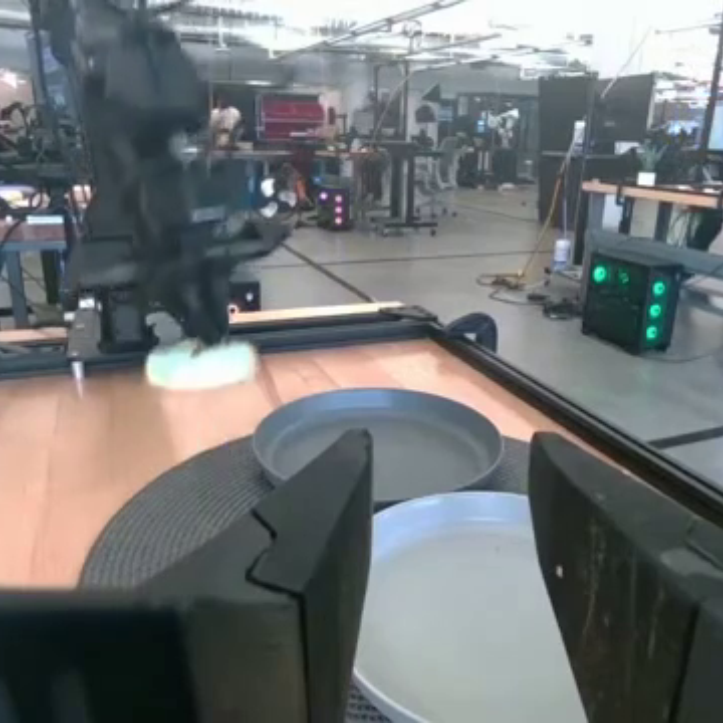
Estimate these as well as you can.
Where's the plate at [462, 659] relative to the claw, left or right? Tell me briefly.
That's right.
Determine if the end effector, advanced 240 millimeters along its pointing direction, would still be short of the plate at [462, 659]. True or false?
false
